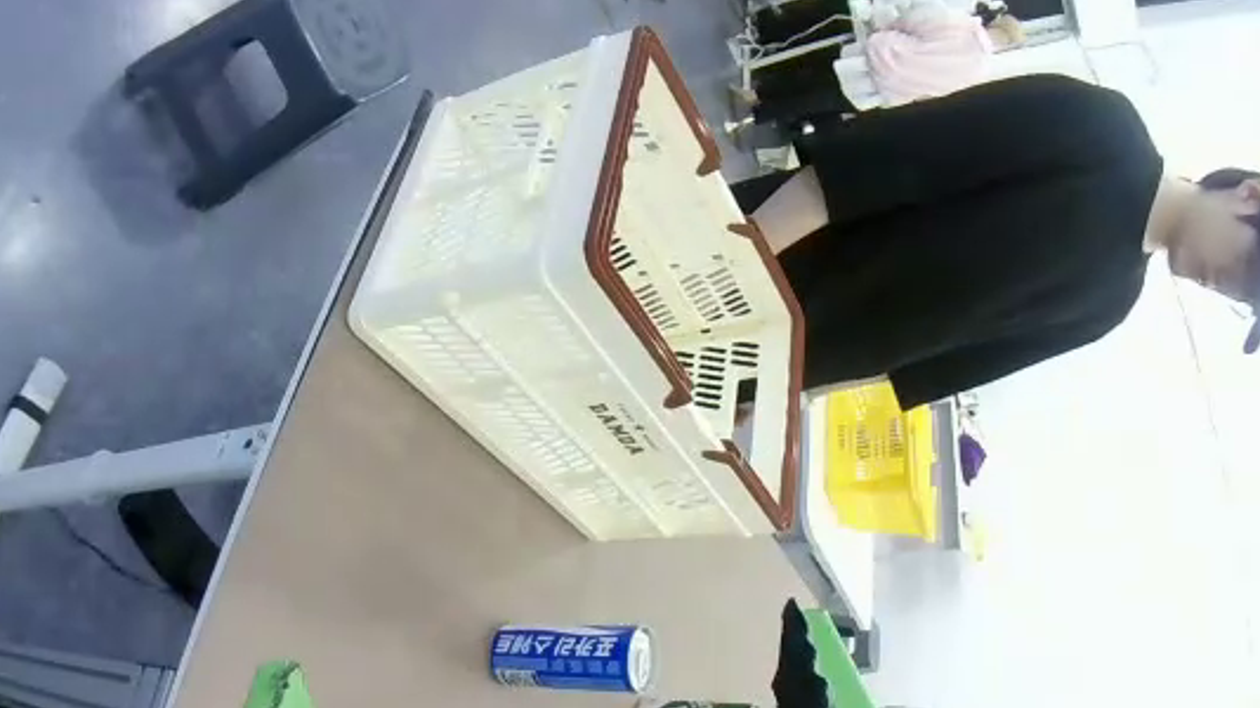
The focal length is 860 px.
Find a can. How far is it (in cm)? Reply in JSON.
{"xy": [607, 659], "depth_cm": 63.0}
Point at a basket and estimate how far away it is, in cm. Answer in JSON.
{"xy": [572, 286], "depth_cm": 46.6}
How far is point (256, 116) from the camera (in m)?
1.503
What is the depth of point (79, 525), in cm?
119.6
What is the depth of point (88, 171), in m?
1.254
